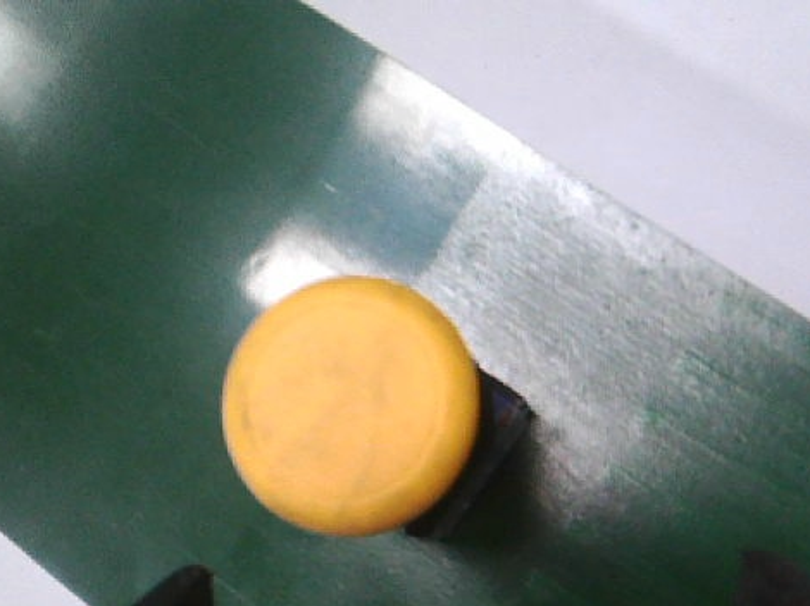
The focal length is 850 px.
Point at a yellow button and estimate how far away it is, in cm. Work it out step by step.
Position in the image: (350, 391)
Opposite edges: (350, 276), (350, 534)
Size in the image = 534 - 276 = 258 px
True size: about 3.8 cm
Depth = focal length * true size / size in the image = 850 * 3.8 / 258 = 12.5 cm
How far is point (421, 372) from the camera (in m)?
0.120
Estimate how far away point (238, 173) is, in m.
0.207
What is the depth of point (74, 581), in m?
0.198
